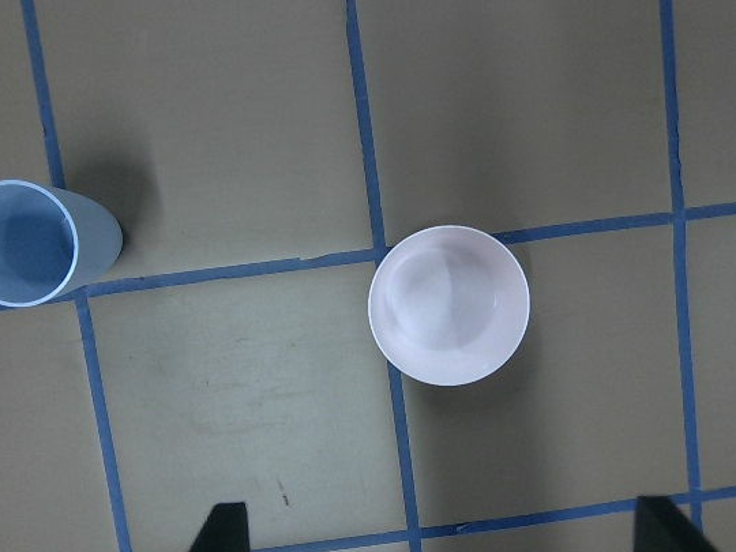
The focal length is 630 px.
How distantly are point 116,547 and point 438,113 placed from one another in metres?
0.441

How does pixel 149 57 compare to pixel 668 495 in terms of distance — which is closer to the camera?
pixel 149 57

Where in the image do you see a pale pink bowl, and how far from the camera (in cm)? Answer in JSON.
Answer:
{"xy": [449, 304], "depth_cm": 50.3}

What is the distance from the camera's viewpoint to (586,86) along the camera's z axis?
0.487 meters

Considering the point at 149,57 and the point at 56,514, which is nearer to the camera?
the point at 149,57

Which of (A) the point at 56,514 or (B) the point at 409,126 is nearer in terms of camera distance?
(B) the point at 409,126

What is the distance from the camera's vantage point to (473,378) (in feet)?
1.549

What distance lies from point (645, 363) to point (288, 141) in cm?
33.8

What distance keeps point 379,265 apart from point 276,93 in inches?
6.07

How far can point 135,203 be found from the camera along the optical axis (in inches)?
19.68

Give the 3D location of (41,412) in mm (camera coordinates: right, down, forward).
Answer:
(-264, 110, 517)

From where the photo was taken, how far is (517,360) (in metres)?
0.509

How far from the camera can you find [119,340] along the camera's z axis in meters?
0.511

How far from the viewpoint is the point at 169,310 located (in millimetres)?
508

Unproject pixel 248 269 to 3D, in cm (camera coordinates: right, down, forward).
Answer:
(-9.4, -0.5, 50.4)

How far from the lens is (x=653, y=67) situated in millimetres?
485

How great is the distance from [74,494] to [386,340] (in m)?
0.289

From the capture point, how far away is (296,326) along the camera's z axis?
50.9 cm
